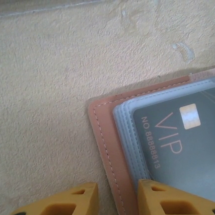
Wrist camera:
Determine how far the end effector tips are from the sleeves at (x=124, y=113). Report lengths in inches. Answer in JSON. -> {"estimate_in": 1.4}
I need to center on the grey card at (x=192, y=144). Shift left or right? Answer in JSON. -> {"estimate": "right"}
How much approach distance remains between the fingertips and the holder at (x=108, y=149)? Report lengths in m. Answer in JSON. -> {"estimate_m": 0.011}
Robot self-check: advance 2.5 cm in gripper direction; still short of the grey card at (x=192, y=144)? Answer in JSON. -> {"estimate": false}
